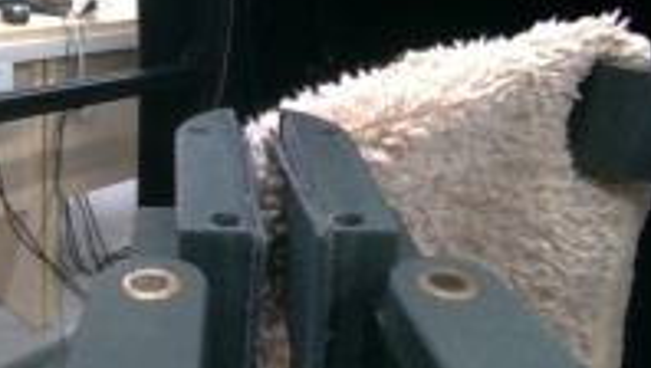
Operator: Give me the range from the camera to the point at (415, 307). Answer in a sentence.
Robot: Relative to the camera, the point at (415, 307) sits at a depth of 7.2 cm.
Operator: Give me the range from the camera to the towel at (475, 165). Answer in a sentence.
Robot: Relative to the camera, the towel at (475, 165) sits at a depth of 16.3 cm.
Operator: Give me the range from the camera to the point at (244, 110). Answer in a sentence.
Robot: Relative to the camera, the point at (244, 110) sits at a depth of 140.9 cm.
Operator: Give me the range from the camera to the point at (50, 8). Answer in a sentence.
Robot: Relative to the camera, the point at (50, 8) sits at a depth of 155.9 cm.
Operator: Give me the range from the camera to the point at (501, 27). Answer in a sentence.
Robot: Relative to the camera, the point at (501, 27) sits at a depth of 119.0 cm.
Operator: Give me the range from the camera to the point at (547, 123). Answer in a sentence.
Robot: Relative to the camera, the point at (547, 123) sits at a depth of 17.1 cm.
